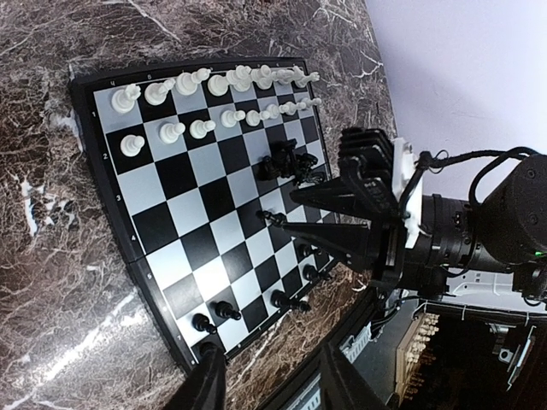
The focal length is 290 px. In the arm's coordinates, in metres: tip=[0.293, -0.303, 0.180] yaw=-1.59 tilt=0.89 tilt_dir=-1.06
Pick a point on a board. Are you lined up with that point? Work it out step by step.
Board: at (183, 201)
Where the gripper would land, going straight down: (118, 275)
Error right in the picture: about 0.053 m
Error up in the picture: about 0.057 m
Picture right, in the arm's axes = (cos(yaw), sin(yaw)) = (cos(-1.59), sin(-1.59)) = (-0.019, -1.000)
Picture up, in the arm's axes = (-sin(yaw), cos(yaw)) = (1.000, -0.019)
Move = error right * picture right + error up * picture up = 0.053 * (-0.019, -1.000) + 0.057 * (1.000, -0.019) = (0.056, -0.054) m
New position = tip + move = (0.293, -0.303) + (0.056, -0.054) = (0.349, -0.357) m
Length of the move = sqrt(0.056^2 + (-0.054)^2) = 0.078 m
Lined up (within 0.02 m)? 0.078 >= 0.02, so no
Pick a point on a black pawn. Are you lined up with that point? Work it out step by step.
Black pawn: at (225, 311)
Where the gripper would land, going straight down: (118, 275)
Error right in the picture: about 0.088 m
Error up in the picture: about -0.043 m
Picture right, in the arm's axes = (cos(yaw), sin(yaw)) = (cos(-1.59), sin(-1.59)) = (-0.019, -1.000)
Picture up, in the arm's axes = (-sin(yaw), cos(yaw)) = (1.000, -0.019)
Move = error right * picture right + error up * picture up = 0.088 * (-0.019, -1.000) + (-0.043) * (1.000, -0.019) = (-0.045, -0.087) m
New position = tip + move = (0.293, -0.303) + (-0.045, -0.087) = (0.248, -0.390) m
Length of the move = sqrt((-0.045)^2 + (-0.087)^2) = 0.098 m
Lined up (within 0.02 m)? 0.098 >= 0.02, so no
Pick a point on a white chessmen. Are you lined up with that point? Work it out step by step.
White chessmen: at (124, 98)
Where the gripper would land, going straight down: (118, 275)
Error right in the picture: about -0.004 m
Error up in the picture: about 0.132 m
Picture right, in the arm's axes = (cos(yaw), sin(yaw)) = (cos(-1.59), sin(-1.59)) = (-0.019, -1.000)
Picture up, in the arm's axes = (-sin(yaw), cos(yaw)) = (1.000, -0.019)
Move = error right * picture right + error up * picture up = -0.004 * (-0.019, -1.000) + 0.132 * (1.000, -0.019) = (0.132, 0.001) m
New position = tip + move = (0.293, -0.303) + (0.132, 0.001) = (0.425, -0.302) m
Length of the move = sqrt(0.132^2 + 0.001^2) = 0.132 m
Lined up (within 0.02 m)? 0.132 >= 0.02, so no
